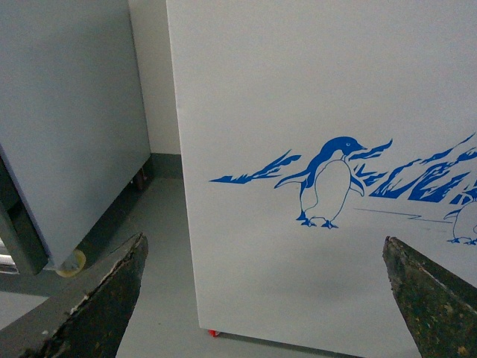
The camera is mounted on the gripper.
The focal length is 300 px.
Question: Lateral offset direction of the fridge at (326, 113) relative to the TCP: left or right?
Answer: right

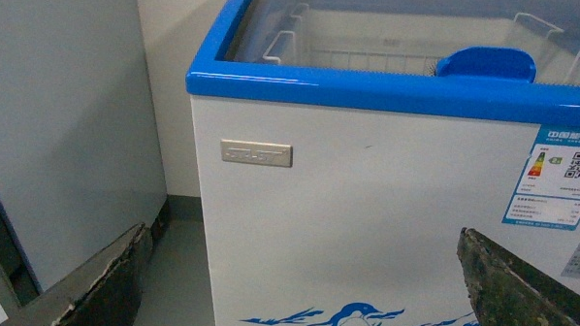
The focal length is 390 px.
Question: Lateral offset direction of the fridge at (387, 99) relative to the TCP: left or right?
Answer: right

